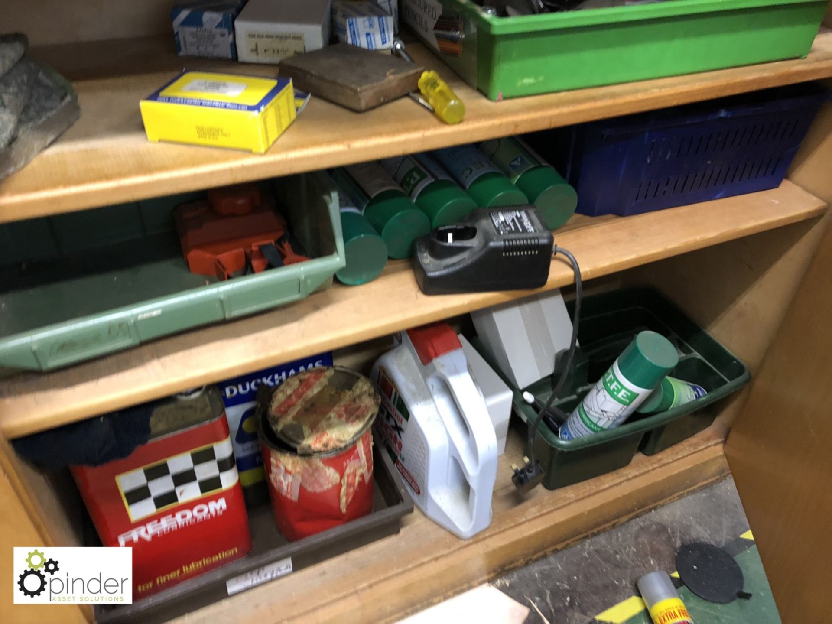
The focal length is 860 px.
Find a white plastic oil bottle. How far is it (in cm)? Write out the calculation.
Location: (438, 427)
Opposite edges: (410, 329), (468, 536)
Size in pixels = sqrt((468 - 410)^2 + (536 - 329)^2) = 215 px
Physical size: about 27.9 cm
Distance from the camera = focal length * physical size / size in pixels = 860 * 27.9 / 215 = 111.6 cm
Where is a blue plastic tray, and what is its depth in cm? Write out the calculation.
Location: (689, 151)
Opposite edges: (569, 181), (811, 121)
Size in pixels = sqrt((811 - 569)^2 + (181 - 121)^2) = 249 px
Physical size: about 30.4 cm
Distance from the camera = focal length * physical size / size in pixels = 860 * 30.4 / 249 = 105.0 cm
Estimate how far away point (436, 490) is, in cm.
115.3
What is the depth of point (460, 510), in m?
1.150
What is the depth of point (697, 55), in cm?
91.7
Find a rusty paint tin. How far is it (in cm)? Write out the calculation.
Location: (320, 449)
Opposite edges: (310, 534), (326, 368)
Size in pixels = sqrt((326 - 310)^2 + (534 - 368)^2) = 167 px
Physical size: about 20.9 cm
Distance from the camera = focal length * physical size / size in pixels = 860 * 20.9 / 167 = 107.6 cm
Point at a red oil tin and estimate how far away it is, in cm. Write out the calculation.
Location: (173, 496)
Opposite edges: (145, 596), (201, 389)
Size in pixels = sqrt((201 - 145)^2 + (596 - 389)^2) = 214 px
Physical size: about 25.1 cm
Distance from the camera = focal length * physical size / size in pixels = 860 * 25.1 / 214 = 100.9 cm
